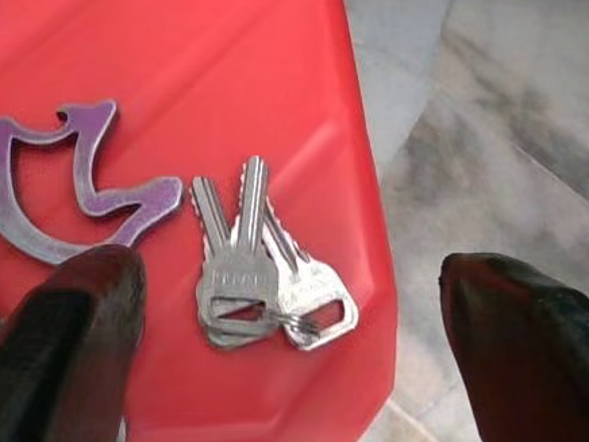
Is the keys at (241, 276) farther from the camera than the surface at (499, 170), or is it the other way around? Tell me briefly. -> The surface at (499, 170) sits farther back.
Calculate the distance from the keys at (241, 276) to the surface at (430, 53). Tell me briefly. -> Around 27.1 inches, point to point.
Depth ordering question: the surface at (430, 53) in front of the surface at (334, 392) relative to the camera? (Y/N) -> N
What depth would a depth sensor at the camera report for the surface at (261, 406)? Tell me briefly. -> Its depth is about 4.8 inches.
